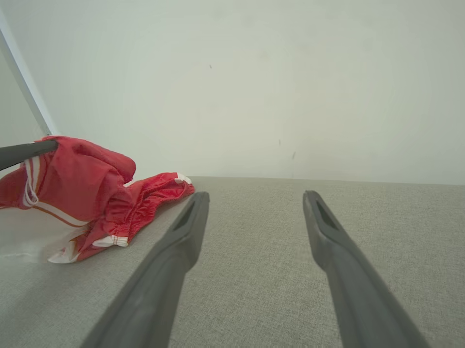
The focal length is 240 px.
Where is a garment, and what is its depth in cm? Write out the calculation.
Pixel: (75, 193)
Opposite edges: (44, 154), (118, 245)
Apparent size = sqrt((118 - 44)^2 + (245 - 154)^2) = 117 px
True size: about 14.3 cm
Distance = focal length * true size / apparent size = 240 * 14.3 / 117 = 29.3 cm
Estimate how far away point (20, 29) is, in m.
0.80
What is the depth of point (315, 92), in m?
0.49
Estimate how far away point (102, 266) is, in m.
0.32
